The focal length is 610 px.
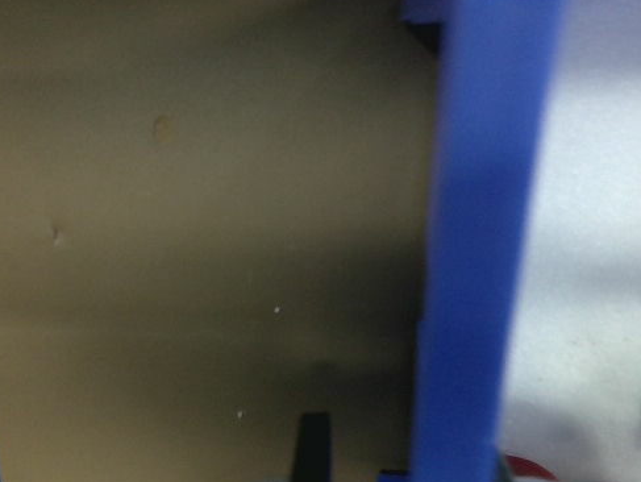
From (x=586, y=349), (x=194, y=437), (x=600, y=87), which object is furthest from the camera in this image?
(x=194, y=437)

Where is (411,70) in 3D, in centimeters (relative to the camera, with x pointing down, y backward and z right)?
(-5.6, -20.0, 3.0)

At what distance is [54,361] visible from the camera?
0.242m

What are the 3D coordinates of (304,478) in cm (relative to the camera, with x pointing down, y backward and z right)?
(4.8, -12.1, -0.3)

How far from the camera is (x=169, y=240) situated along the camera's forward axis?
0.224 meters

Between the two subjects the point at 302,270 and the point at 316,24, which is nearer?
the point at 316,24

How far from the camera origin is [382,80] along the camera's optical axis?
202mm

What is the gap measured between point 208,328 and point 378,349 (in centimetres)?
6.6

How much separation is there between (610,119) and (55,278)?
200 millimetres

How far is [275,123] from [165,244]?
61 millimetres

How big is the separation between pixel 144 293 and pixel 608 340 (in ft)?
0.545

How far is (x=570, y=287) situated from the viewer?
19.6cm

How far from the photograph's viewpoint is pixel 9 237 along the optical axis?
0.748 feet

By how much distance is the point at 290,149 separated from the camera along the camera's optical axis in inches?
8.34

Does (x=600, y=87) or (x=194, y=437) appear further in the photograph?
(x=194, y=437)

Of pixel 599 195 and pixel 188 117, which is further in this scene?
pixel 188 117

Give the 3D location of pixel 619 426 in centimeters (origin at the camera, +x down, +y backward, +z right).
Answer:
(6.5, -20.9, 10.5)

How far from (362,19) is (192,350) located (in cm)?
13.6

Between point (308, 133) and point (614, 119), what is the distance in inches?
3.78

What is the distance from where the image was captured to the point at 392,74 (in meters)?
0.201

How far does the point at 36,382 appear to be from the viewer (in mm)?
246

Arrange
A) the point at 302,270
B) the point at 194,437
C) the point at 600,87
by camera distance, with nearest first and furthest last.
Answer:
the point at 600,87, the point at 302,270, the point at 194,437

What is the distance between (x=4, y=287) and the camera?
0.234 metres
